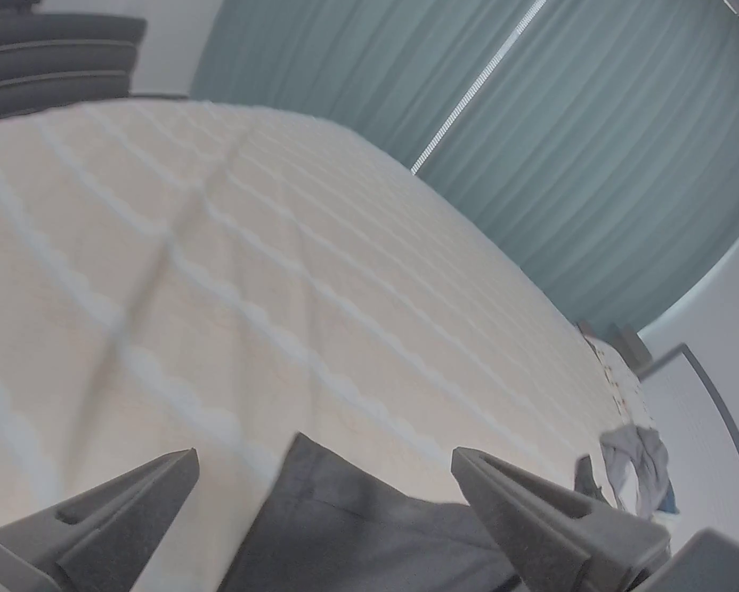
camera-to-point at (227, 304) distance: 18 cm
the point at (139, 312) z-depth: 13 cm
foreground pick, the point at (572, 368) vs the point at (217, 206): The point at (217, 206)
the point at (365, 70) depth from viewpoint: 119 cm
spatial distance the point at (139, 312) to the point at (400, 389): 20 cm
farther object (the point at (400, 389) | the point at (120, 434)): The point at (400, 389)
